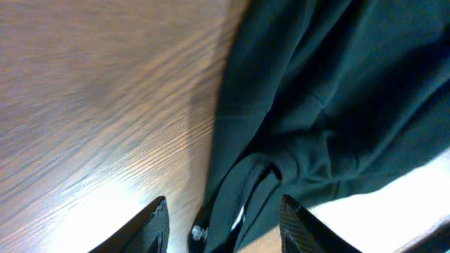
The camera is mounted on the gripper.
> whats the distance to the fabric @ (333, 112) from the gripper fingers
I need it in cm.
12.6 centimetres
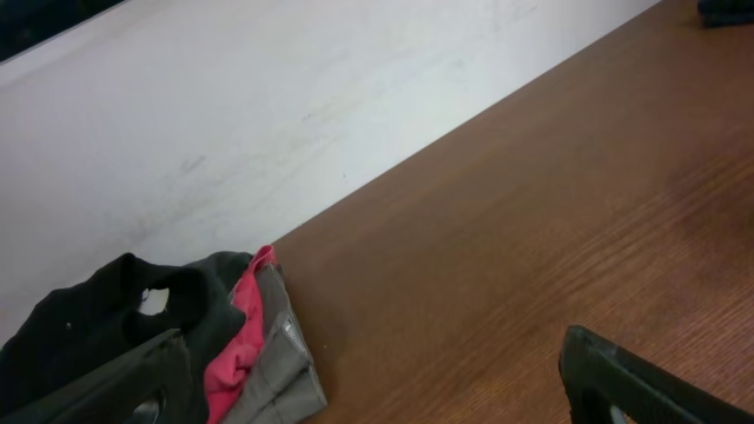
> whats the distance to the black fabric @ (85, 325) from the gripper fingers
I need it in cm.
36.5 centimetres
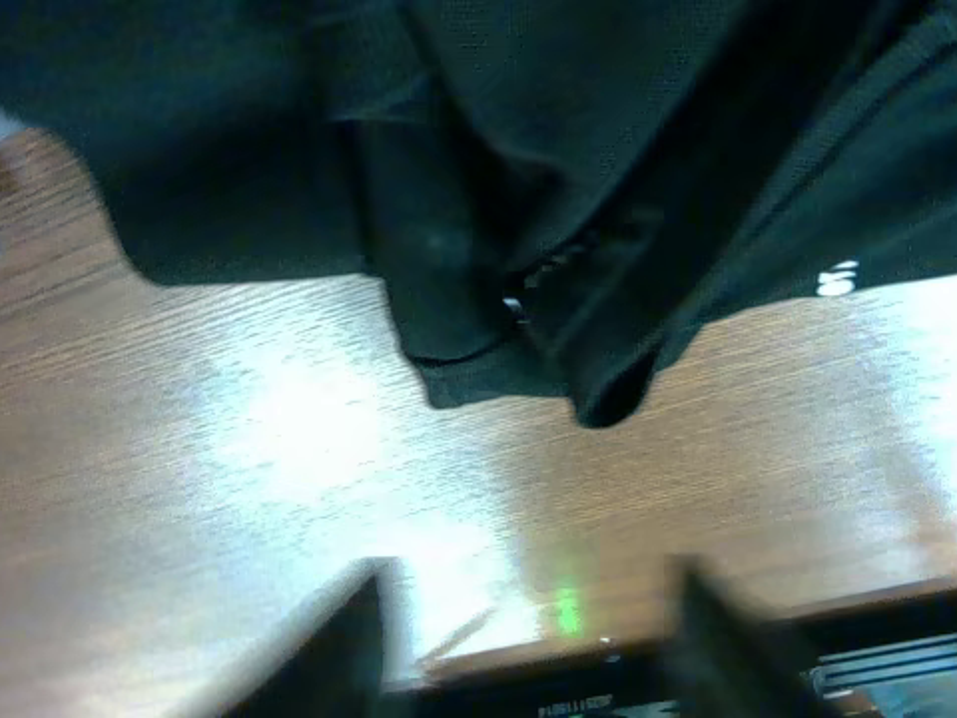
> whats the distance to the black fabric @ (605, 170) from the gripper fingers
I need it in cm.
8.8 centimetres
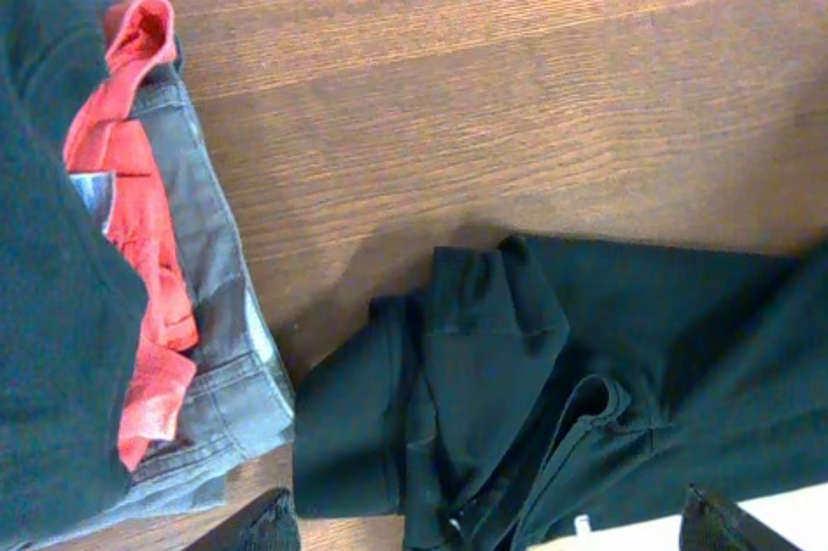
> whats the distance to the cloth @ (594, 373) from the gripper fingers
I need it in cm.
29.0 centimetres
